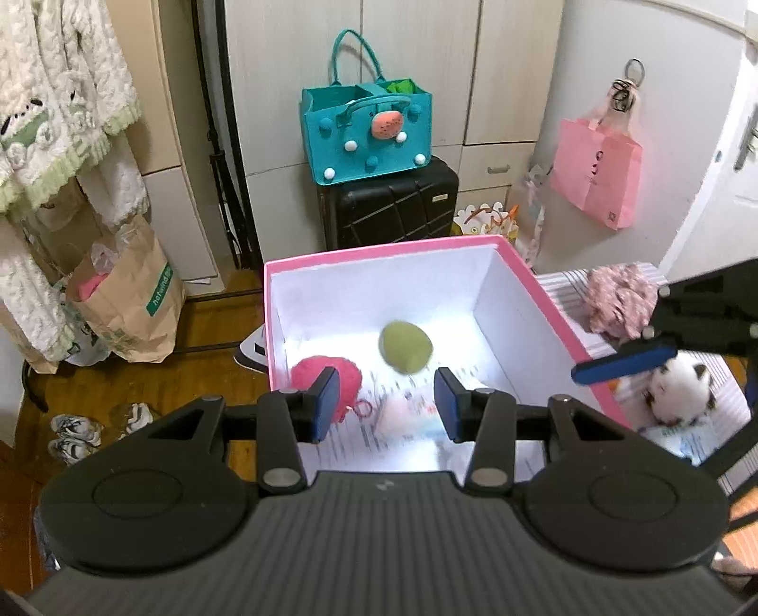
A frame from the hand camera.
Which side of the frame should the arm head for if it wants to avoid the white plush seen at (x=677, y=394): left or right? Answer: left
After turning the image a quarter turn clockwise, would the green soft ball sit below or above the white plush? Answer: above
